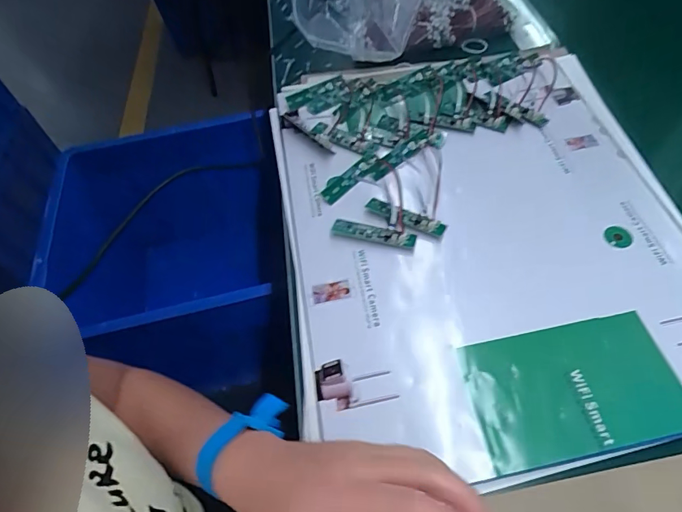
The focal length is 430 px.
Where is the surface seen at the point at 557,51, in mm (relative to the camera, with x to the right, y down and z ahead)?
(305, -286, 595)

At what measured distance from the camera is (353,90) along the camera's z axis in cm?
54.7

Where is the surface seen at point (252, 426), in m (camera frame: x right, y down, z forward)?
(-0.060, 0.117, 0.300)

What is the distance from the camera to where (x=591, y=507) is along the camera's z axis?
279 millimetres

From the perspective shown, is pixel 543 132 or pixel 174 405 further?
pixel 543 132

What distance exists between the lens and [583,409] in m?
0.31

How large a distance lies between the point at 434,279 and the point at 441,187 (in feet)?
0.37

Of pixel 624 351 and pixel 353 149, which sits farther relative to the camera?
pixel 353 149

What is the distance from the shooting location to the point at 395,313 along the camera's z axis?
0.38 meters

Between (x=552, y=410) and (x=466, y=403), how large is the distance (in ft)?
0.21

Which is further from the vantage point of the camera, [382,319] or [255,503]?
[382,319]

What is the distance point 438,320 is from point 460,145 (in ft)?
0.74

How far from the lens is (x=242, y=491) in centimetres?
25.8

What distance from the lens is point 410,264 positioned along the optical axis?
405mm

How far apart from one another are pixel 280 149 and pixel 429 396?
0.32m

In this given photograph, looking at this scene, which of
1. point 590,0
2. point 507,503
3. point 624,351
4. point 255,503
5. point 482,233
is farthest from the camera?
point 590,0

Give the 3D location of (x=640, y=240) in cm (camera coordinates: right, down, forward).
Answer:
(28.5, -1.5, 38.8)

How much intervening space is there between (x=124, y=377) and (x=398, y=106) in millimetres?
405

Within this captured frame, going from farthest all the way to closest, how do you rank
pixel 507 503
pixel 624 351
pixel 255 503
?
1. pixel 624 351
2. pixel 507 503
3. pixel 255 503

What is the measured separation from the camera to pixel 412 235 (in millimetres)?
416

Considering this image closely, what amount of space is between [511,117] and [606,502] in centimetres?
39.8

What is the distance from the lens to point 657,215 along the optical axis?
39.7 centimetres

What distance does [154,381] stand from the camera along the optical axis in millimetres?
387
